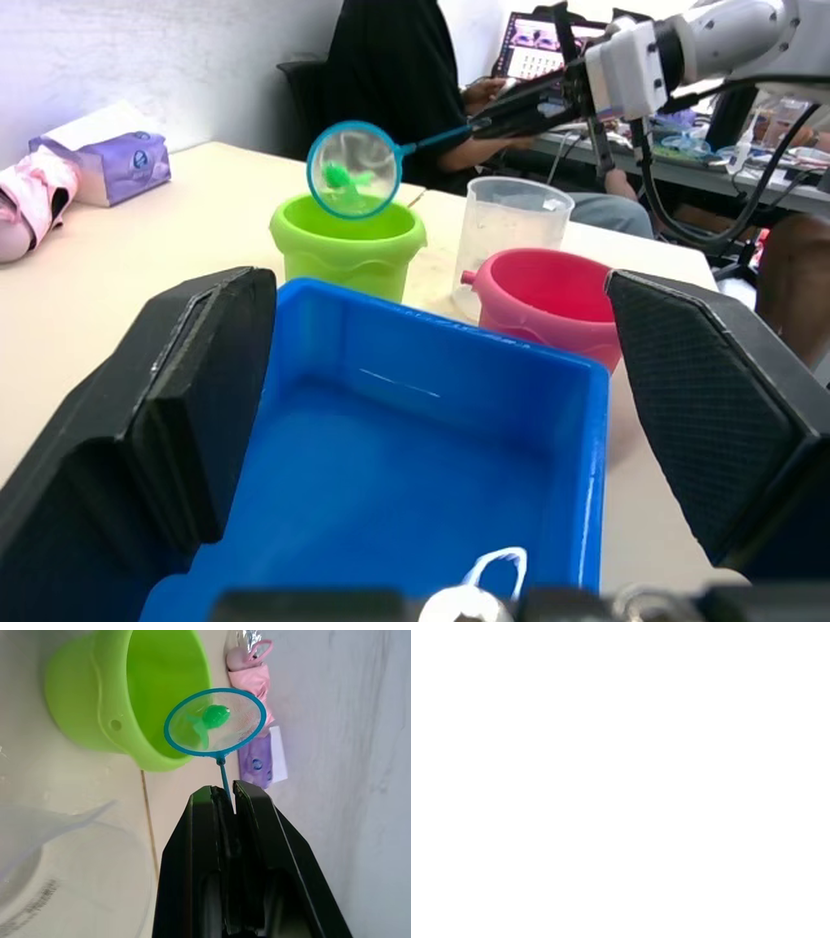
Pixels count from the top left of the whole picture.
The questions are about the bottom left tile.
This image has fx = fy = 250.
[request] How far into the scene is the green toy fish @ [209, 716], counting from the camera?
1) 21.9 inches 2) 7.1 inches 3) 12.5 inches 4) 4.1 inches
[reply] 2
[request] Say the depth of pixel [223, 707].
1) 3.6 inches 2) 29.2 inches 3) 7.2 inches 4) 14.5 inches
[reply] 3
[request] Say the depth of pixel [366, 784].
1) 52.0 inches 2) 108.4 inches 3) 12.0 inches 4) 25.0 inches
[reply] 4
